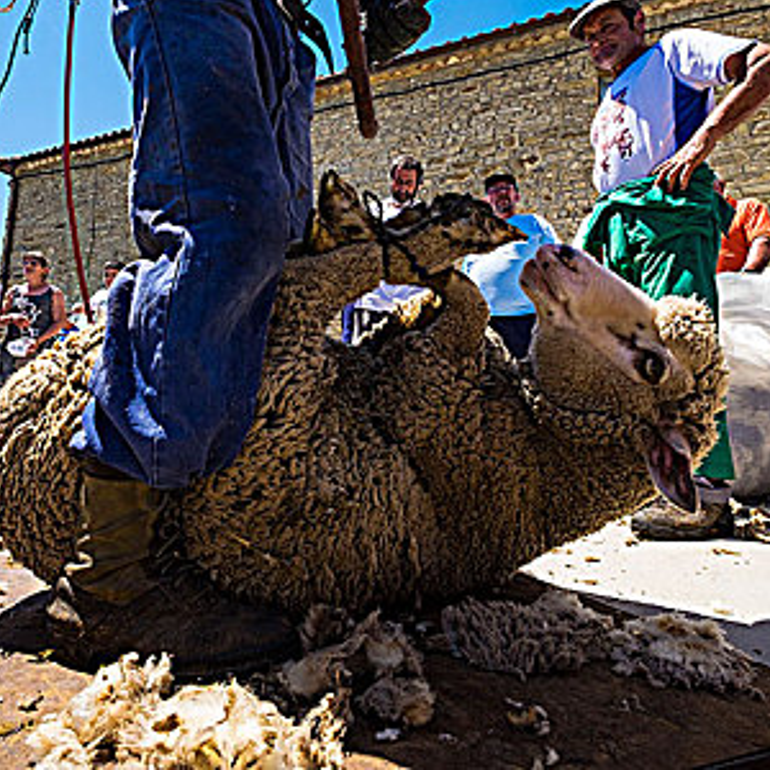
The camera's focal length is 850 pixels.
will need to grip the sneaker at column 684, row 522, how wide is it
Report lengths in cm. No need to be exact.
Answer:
About 8 cm.
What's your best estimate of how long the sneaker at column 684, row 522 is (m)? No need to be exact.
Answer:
About 0.27 m.
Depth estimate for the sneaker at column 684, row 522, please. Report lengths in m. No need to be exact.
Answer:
About 2.30 m.
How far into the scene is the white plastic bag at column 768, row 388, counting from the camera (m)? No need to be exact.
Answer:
About 2.84 m.
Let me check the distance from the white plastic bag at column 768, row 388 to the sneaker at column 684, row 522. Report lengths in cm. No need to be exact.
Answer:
About 80 cm.
